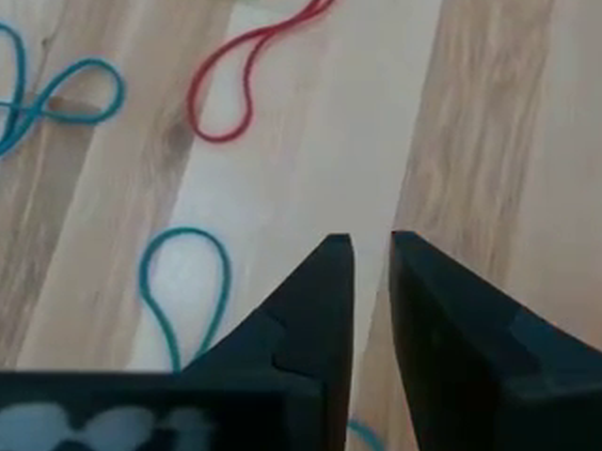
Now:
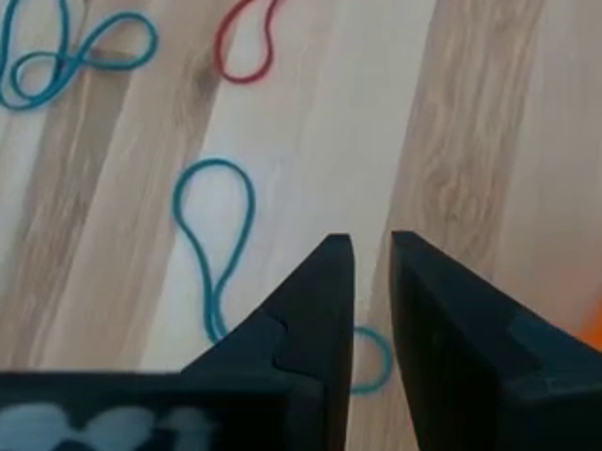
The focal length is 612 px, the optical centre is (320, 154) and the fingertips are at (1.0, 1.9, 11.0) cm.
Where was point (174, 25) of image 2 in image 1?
[143, 75]
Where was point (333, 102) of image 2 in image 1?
[319, 166]
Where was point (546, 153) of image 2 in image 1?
[550, 226]
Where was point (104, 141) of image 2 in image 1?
[62, 205]
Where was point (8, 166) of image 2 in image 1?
out of view
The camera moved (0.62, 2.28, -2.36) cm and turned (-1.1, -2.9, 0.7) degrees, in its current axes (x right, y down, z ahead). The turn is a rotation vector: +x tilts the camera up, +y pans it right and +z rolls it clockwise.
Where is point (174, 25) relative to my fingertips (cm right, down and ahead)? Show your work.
In image 1: (143, 75)
Lens distortion: small
Without the rotation = (143, 75) rotated by (1.1, 2.9, -0.7) degrees = (175, 66)
Parallax in y = 66 - 25 = 41 px
Pixels from centre = 66 - 154 = -88 px
Depth = (focal length * move down - pixels from centre * move ahead) / parallax = (612 * 2.28 - (-88) * (-2.36)) / 41 = (1395.36 - 207.68) / 41 = 1187.68 / 41 = 29.0 cm
Right of the camera = (x - centre x) * depth / focal length = (174 - 320) * 29.0 / 612 = -6.9 cm
Down from the camera = (y - centre y) * depth / focal length = (25 - 154) * 29.0 / 612 = -6.1 cm
Offset = (right, down, depth) - fingertips = (-6.9, -6.1, 29.0) - (1.0, 1.9, 11.0) = (-7.9, -8.0, 18.0) cm
If I closed now, would that point be between the fingertips? no
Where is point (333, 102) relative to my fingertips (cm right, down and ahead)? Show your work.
In image 1: (319, 166)
Lens distortion: small
Without the rotation = (319, 166) rotated by (1.1, 2.9, -0.7) degrees = (350, 154)
Parallax in y = 154 - 102 = 52 px
Pixels from centre = 154 - 154 = 0 px
Depth = (focal length * move down - pixels from centre * move ahead) / parallax = (612 * 2.28 - 0 * (-2.36)) / 52 = (1395.36 - 0) / 52 = 1395.36 / 52 = 26.8 cm
Right of the camera = (x - centre x) * depth / focal length = (333 - 320) * 26.8 / 612 = 0.6 cm
Down from the camera = (y - centre y) * depth / focal length = (102 - 154) * 26.8 / 612 = -2.3 cm
Offset = (right, down, depth) - fingertips = (0.6, -2.3, 26.8) - (1.0, 1.9, 11.0) = (-0.4, -4.2, 15.8) cm
If I closed now, would that point be between the fingertips? no
